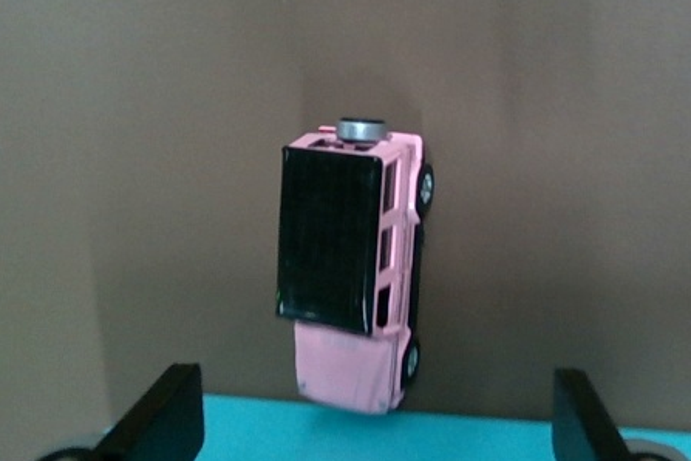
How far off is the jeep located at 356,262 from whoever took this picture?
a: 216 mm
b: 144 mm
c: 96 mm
a
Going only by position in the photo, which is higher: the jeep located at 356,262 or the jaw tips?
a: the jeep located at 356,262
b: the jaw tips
a
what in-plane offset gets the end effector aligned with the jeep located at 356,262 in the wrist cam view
left by 13 mm and up by 18 mm
